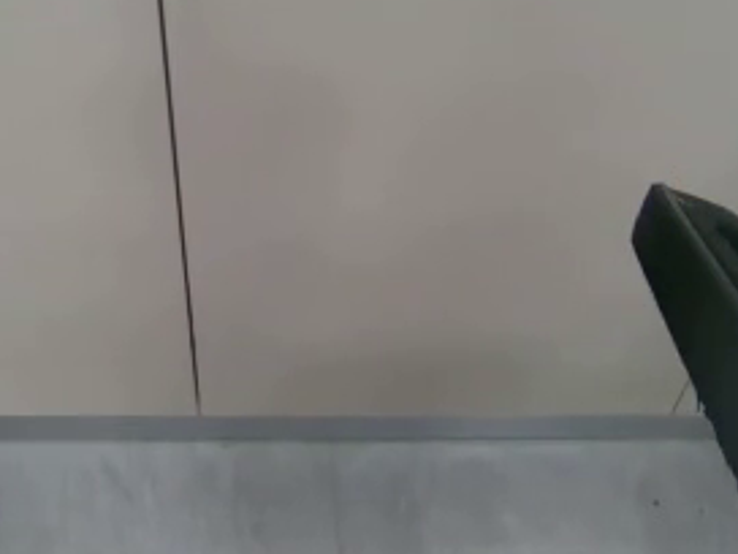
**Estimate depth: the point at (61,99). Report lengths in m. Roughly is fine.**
Close to 0.51 meters.

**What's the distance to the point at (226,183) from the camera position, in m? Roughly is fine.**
Approximately 0.58 meters.

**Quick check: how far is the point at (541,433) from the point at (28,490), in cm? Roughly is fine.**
Around 49 centimeters, point to point.

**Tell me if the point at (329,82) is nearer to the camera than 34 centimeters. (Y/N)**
N

